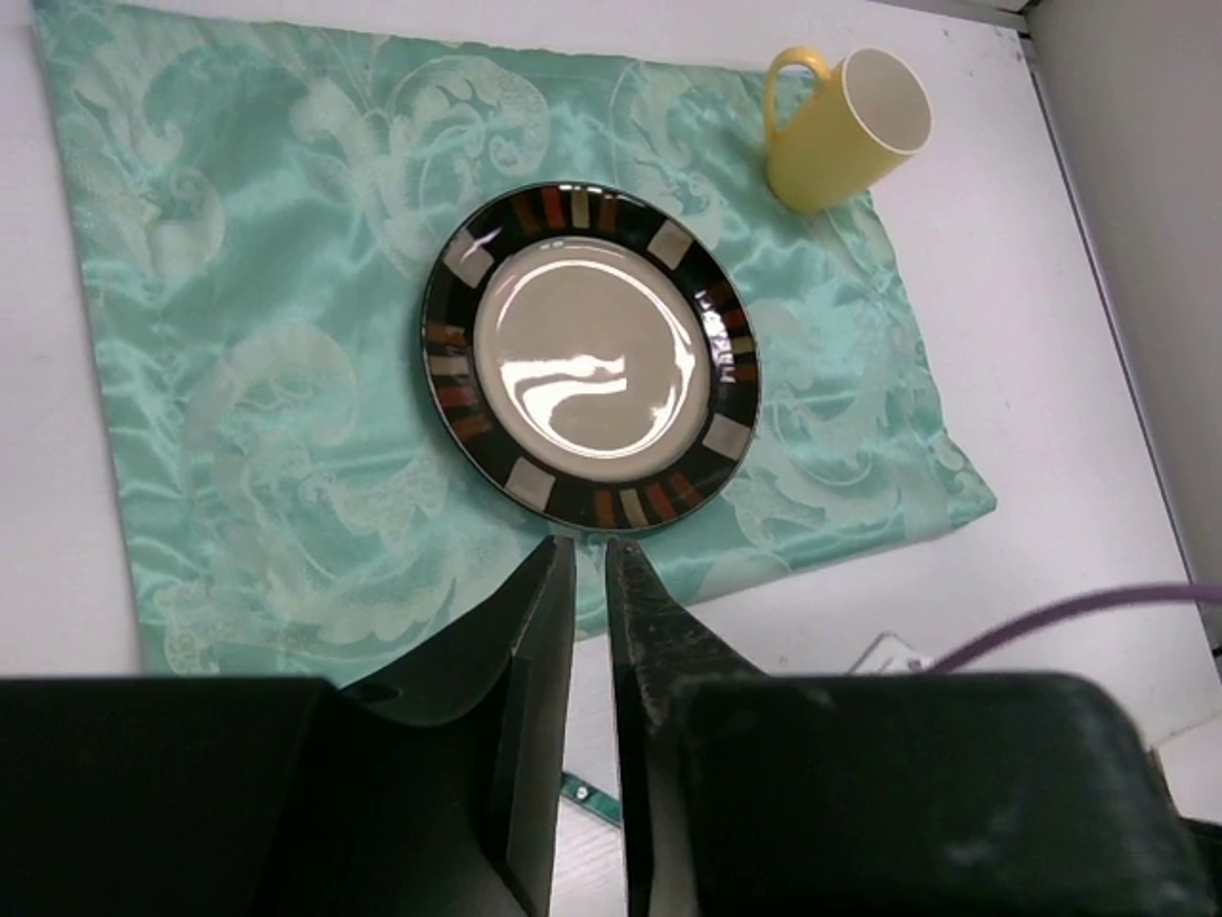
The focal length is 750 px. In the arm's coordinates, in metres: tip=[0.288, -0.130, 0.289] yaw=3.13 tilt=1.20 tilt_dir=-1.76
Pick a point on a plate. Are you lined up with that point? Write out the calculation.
Plate: at (589, 365)
Spot straight below the gripper: (396, 631)
Offset right in the picture ≈ 0.105 m
Offset up in the picture ≈ 0.165 m
Picture right, in the arm's axes = (cos(yaw), sin(yaw)) = (cos(3.13), sin(3.13)) = (-1.000, 0.012)
Picture up, in the arm's axes = (-sin(yaw), cos(yaw)) = (-0.012, -1.000)
Move = offset right · picture right + offset up · picture up = 0.105 · (-1.000, 0.012) + 0.165 · (-0.012, -1.000) = (-0.107, -0.164) m
Goal = tip + move = (0.288, -0.130) + (-0.107, -0.164) = (0.181, -0.294) m
Distance to move = √((-0.107)² + (-0.164)²) = 0.196 m
Lined up (within 0.02 m)? 0.196 ≥ 0.02, so no
